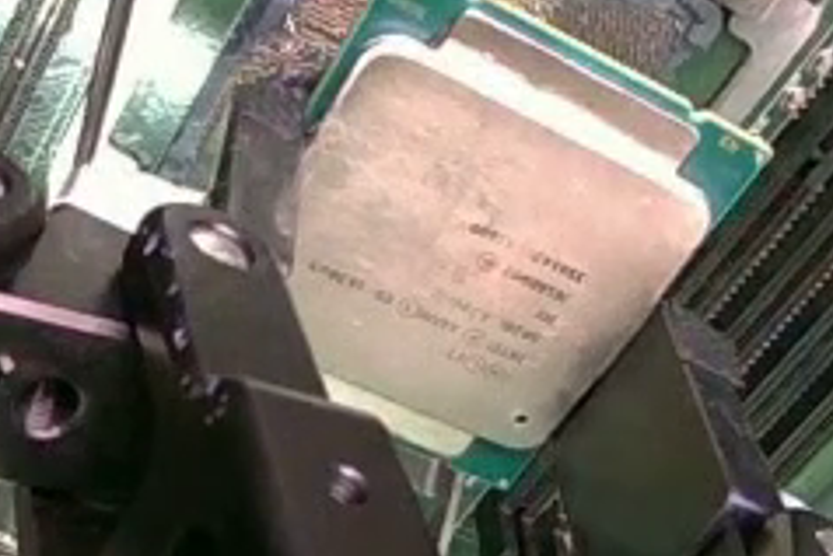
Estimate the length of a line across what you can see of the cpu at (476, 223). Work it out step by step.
True size: about 4.3 cm
Endpoints: (312, 123), (640, 324)
Apparent size = sqrt((640 - 312)^2 + (324 - 123)^2) = 385 px
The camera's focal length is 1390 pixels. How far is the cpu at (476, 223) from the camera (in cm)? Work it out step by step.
Distance from the camera = focal length * true size / apparent size = 1390 * 4.3 / 385 = 15.5 cm
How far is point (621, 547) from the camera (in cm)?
14.2
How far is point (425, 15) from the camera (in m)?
0.14
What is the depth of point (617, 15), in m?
0.17
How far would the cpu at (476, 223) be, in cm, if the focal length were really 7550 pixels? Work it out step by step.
Distance from the camera = focal length * true size / apparent size = 7550 * 4.3 / 385 = 84.3 cm
